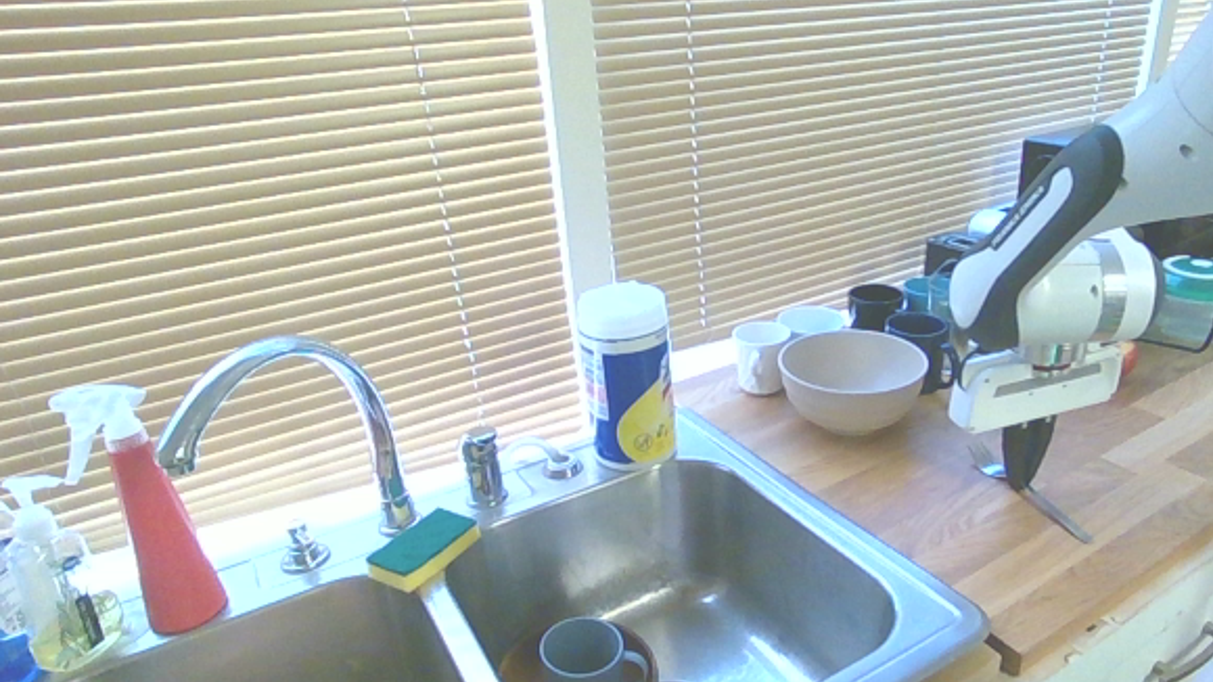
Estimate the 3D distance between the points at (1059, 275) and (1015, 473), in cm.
29.8
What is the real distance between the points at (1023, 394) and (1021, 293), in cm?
21.4
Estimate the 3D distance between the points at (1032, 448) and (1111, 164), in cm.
44.4
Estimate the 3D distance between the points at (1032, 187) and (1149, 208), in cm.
9.2
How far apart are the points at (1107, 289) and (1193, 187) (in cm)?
17.7
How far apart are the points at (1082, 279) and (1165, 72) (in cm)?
20.6
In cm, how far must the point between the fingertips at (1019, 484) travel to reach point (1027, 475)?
1.4
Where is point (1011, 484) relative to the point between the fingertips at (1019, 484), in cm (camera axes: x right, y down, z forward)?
-1.3, -0.1, -0.9
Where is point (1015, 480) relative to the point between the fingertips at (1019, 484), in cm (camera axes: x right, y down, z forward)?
-1.3, -0.8, -2.0
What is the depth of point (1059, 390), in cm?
87.8
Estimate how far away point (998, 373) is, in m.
0.839
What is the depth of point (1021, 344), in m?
0.734
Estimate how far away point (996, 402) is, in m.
0.854
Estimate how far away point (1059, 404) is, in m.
0.886
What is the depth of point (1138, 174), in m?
0.552
